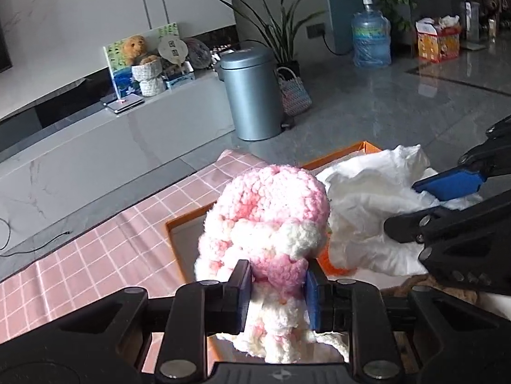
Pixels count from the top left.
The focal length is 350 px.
Kindly provide the distance between the plush toy near (136, 52) and the grey bin near (247, 71).
about 0.54 meters
How wide must the gripper open to fit around the grey bin near (247, 71)?
about 0.24 meters
Sanity check: how long is the grey bin near (247, 71) really?
about 0.43 meters
Please tell me the depth of the grey bin near (247, 71) as seen from the camera.
about 1.44 meters
